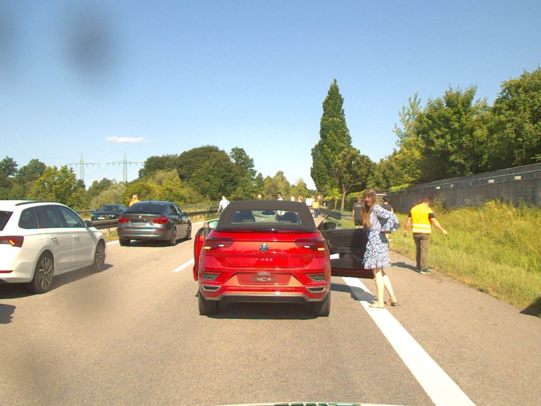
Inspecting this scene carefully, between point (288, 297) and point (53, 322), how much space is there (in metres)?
2.97

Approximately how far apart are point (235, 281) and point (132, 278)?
15.4 feet

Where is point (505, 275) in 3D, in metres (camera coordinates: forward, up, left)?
(10.54, -1.35, -4.59)

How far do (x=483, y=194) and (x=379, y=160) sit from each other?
29074mm

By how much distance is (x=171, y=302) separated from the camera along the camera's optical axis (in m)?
8.30

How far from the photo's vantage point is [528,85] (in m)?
21.3

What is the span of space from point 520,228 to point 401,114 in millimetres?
28919

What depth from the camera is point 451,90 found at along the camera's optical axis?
98.8 feet

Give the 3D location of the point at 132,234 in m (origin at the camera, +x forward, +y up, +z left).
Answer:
(17.88, -0.97, 4.47)

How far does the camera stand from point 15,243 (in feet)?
27.5

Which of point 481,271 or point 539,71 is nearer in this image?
point 481,271

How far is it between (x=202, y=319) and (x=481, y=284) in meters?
5.81

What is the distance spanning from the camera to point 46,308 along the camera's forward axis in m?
7.86

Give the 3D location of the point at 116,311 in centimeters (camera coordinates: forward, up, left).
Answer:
(769, -144, 214)

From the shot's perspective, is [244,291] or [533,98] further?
[533,98]

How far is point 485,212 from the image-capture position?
20.4 metres

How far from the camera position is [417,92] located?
42.9 meters

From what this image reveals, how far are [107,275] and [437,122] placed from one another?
23.1 m

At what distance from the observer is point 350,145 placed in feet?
212

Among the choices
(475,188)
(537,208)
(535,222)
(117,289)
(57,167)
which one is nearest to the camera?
(117,289)

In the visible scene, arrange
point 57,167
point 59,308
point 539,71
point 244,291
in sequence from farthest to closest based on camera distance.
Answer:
point 57,167, point 539,71, point 59,308, point 244,291

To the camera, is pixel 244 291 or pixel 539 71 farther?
pixel 539 71

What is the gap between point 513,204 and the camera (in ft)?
66.3
